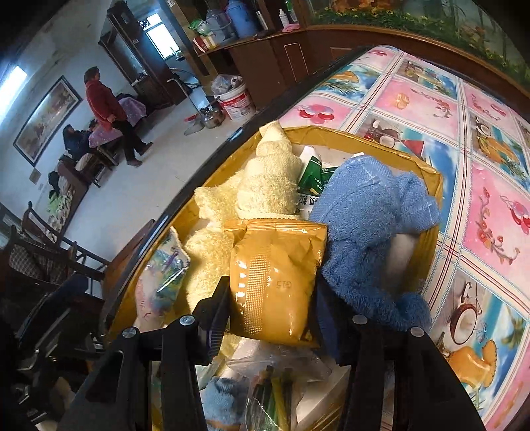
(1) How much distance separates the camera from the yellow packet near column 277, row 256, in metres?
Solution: 0.106 metres.
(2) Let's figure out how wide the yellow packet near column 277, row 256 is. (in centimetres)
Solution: Approximately 4.4 centimetres.
